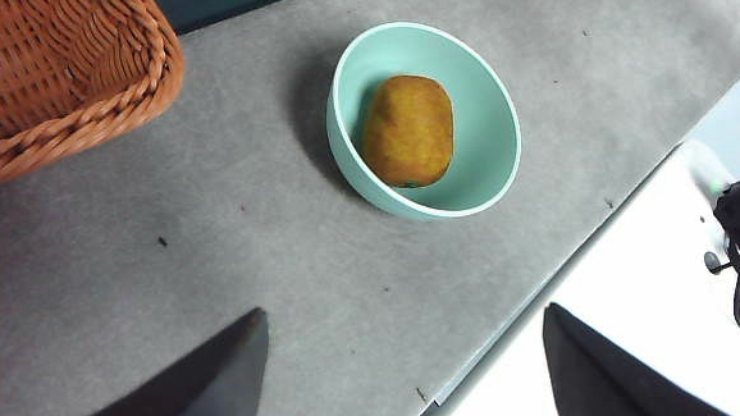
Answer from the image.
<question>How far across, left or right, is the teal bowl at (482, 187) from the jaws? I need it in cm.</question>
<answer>4.3 to the right</answer>
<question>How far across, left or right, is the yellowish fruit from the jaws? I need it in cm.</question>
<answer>0.2 to the left</answer>
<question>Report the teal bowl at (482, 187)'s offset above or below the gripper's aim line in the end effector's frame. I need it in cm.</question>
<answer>5.3 down</answer>
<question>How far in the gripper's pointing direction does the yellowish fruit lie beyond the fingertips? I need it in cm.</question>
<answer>21.4</answer>
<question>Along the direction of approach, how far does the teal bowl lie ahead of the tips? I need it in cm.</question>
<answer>21.9</answer>
